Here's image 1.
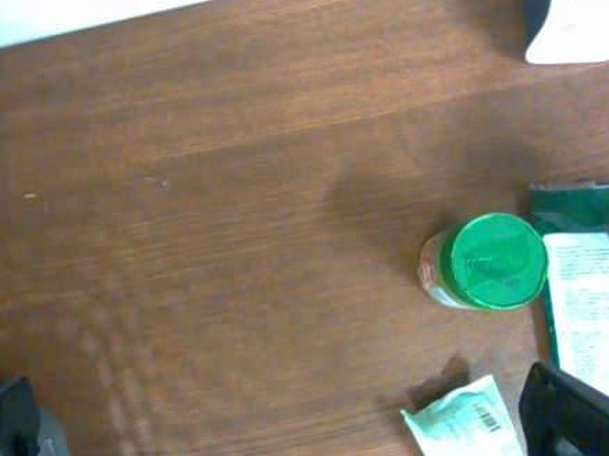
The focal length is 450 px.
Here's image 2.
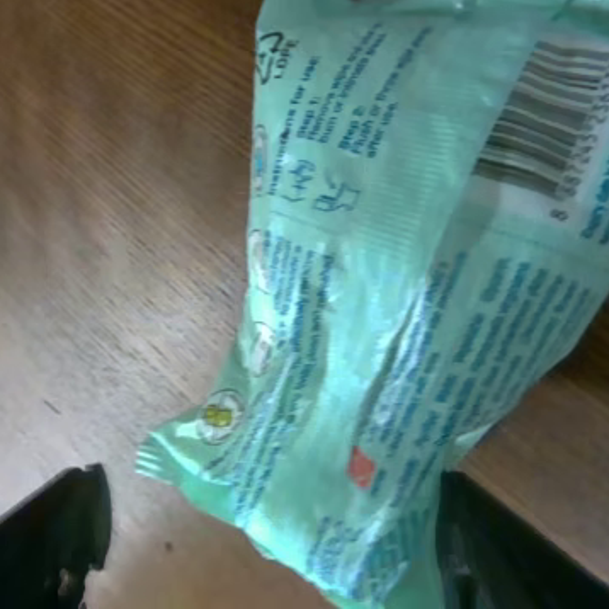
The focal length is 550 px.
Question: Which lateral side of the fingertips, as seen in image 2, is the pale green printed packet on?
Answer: right

